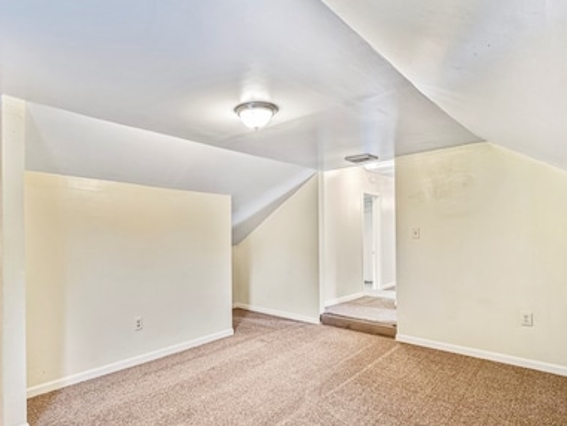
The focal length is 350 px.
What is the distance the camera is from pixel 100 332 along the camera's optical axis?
2.85 m

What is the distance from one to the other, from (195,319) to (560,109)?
335cm

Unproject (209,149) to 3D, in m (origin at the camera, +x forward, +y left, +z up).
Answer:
(3.33, 0.72, 0.58)

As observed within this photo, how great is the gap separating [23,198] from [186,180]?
1705mm

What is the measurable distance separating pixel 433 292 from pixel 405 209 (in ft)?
3.03

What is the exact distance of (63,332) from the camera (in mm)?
2612

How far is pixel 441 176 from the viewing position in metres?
3.87

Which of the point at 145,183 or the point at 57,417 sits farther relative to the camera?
the point at 145,183

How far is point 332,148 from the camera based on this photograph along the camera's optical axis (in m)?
3.63

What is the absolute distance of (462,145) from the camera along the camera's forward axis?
3.73 metres

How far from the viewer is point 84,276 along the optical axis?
2.80 metres

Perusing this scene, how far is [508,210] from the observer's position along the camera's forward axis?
3.51 m

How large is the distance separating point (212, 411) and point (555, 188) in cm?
330

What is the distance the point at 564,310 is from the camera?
3.22 meters

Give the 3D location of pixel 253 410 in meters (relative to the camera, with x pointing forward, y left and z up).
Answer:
(2.32, 0.22, -1.37)

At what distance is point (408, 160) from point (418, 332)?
186 cm

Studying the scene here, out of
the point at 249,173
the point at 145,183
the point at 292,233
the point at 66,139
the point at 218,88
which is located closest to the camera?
the point at 218,88

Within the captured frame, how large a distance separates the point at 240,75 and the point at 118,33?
64 cm

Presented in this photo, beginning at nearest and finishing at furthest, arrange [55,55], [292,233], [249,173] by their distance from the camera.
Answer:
[55,55]
[249,173]
[292,233]

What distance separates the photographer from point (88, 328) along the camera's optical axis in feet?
9.10

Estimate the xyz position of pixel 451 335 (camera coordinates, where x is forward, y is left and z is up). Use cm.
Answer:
(371, -166, -126)

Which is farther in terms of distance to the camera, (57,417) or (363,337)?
(363,337)

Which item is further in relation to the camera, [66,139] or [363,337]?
[363,337]
